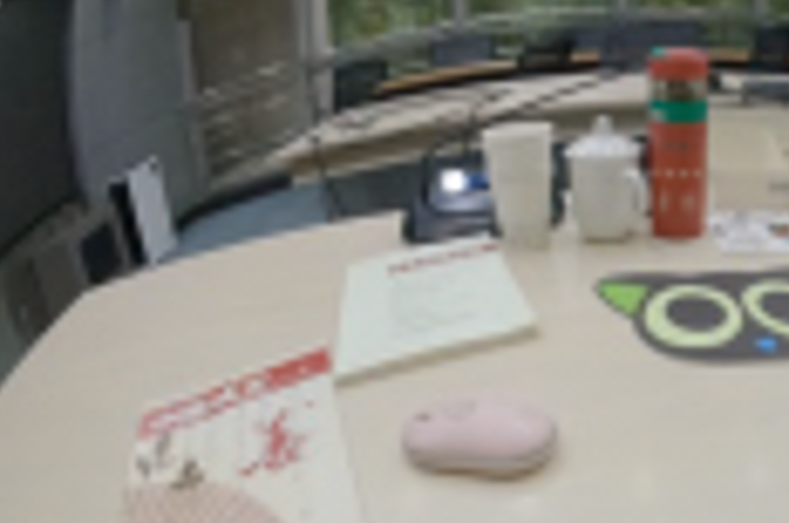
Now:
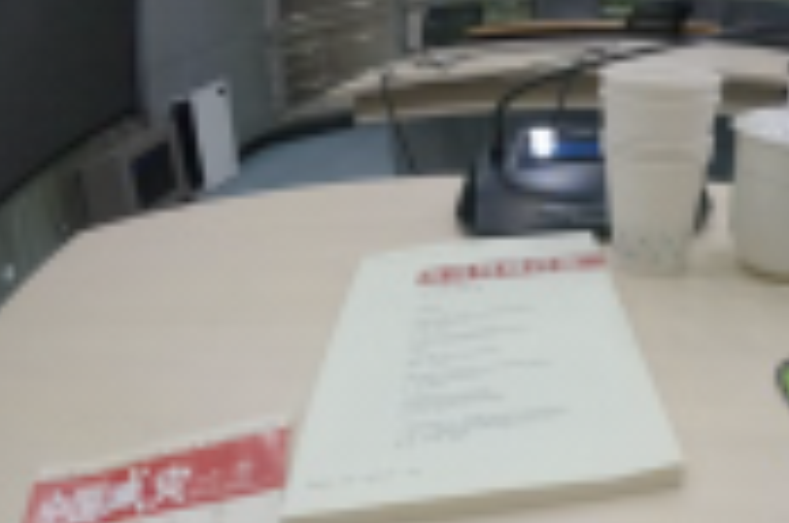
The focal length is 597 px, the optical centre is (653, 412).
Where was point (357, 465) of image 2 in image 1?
[372, 350]
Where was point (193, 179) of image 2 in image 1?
[135, 256]
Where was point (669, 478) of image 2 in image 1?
[530, 332]
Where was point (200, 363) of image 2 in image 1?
[253, 335]
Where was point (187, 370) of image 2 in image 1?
[244, 340]
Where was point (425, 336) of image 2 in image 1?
[398, 295]
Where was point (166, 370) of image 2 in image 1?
[228, 343]
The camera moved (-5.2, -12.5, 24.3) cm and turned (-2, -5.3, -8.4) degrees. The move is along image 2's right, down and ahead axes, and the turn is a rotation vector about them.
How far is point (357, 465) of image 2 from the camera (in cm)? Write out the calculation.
Match in image 1: (372, 350)
Lens distortion: too large to triangulate
Depth ≈ 24.5 cm
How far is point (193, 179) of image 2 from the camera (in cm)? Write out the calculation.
Match in image 1: (135, 256)
Lens distortion: too large to triangulate
Depth ≈ 293.1 cm
